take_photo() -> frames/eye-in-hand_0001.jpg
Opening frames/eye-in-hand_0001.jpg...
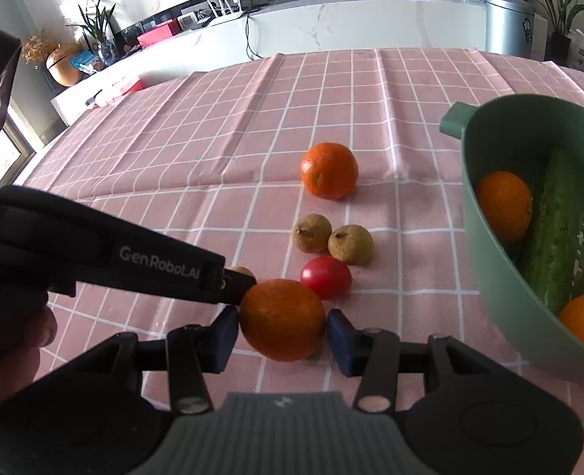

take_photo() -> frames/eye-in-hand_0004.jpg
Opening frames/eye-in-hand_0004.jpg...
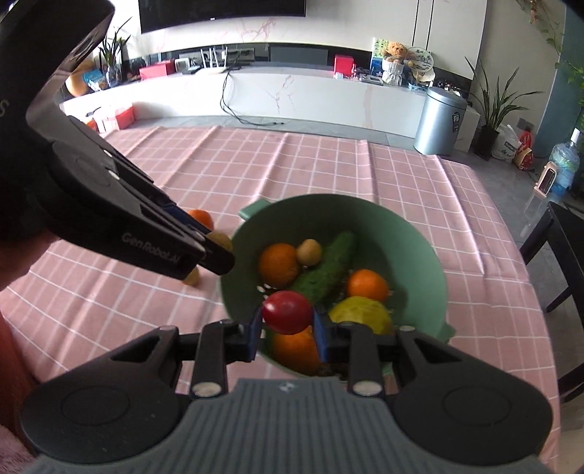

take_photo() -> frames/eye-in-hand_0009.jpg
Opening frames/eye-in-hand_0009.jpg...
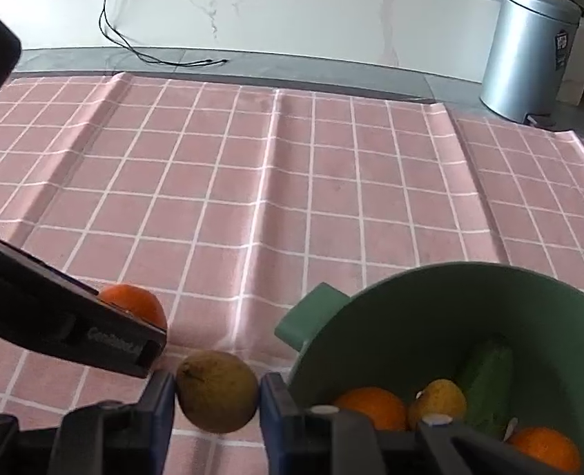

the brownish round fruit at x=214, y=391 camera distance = 133 mm
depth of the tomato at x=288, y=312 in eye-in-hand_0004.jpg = 134 mm
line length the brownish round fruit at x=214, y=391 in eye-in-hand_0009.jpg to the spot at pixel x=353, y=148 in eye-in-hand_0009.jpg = 347 mm
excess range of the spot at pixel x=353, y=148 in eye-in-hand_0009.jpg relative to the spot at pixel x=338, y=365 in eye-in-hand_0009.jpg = 241 mm
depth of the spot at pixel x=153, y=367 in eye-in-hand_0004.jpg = 62 mm
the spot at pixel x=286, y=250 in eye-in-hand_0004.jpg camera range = 271 mm
